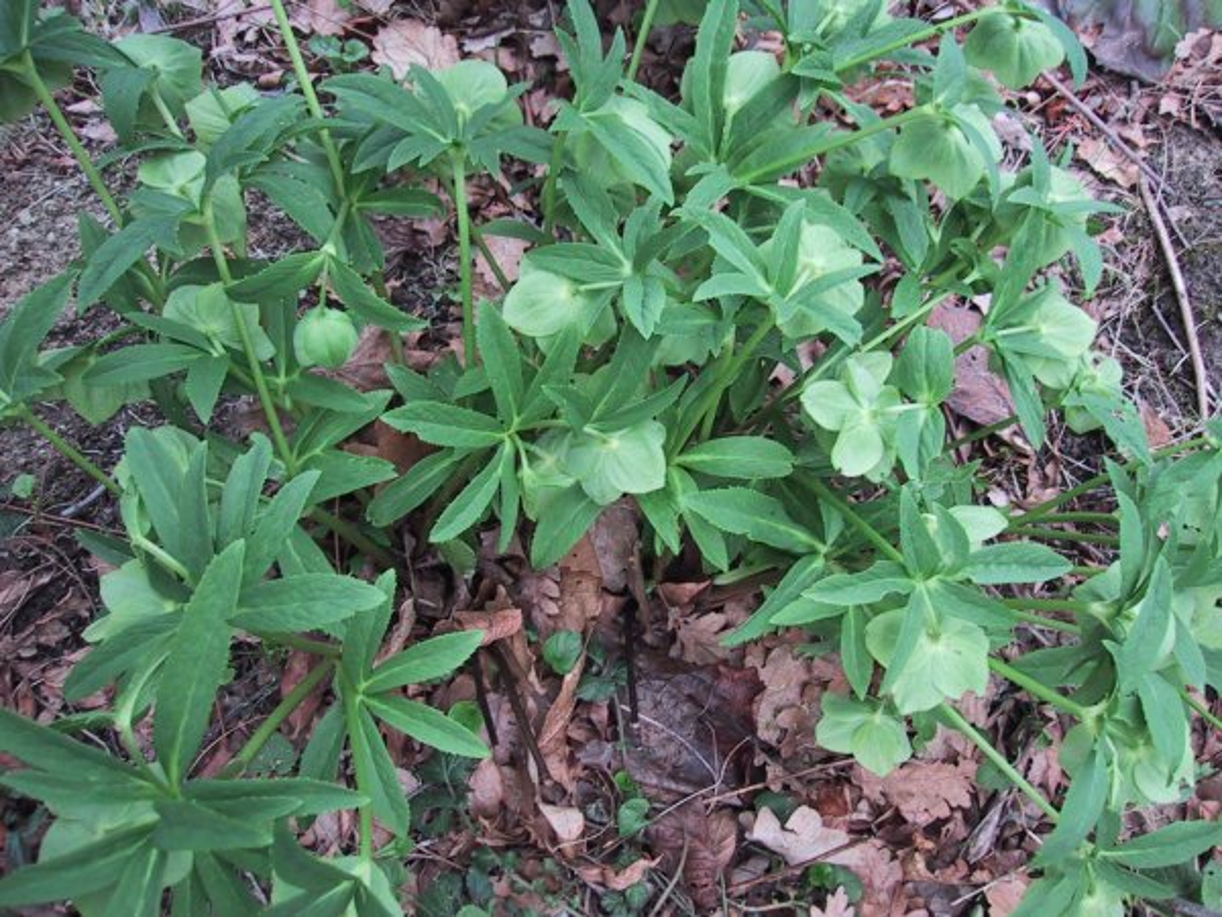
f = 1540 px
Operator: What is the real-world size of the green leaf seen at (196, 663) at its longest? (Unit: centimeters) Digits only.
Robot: 9.0
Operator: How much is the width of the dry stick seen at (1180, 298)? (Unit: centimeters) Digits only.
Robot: 0.7
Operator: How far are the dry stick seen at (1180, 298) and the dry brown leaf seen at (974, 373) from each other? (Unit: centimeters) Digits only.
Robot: 15.6
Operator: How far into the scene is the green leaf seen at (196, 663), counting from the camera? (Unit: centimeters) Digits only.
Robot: 57.5
